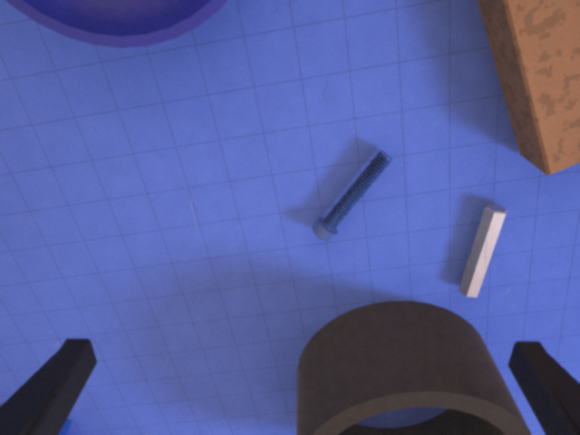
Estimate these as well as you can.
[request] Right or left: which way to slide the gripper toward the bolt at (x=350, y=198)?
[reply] right
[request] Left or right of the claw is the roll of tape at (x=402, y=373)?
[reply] right
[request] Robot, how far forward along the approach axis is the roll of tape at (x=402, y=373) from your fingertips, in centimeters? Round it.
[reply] 5 centimeters
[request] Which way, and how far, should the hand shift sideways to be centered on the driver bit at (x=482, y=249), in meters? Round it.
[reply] 0.07 meters right
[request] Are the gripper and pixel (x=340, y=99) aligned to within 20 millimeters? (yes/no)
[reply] no
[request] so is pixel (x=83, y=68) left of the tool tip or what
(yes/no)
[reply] yes
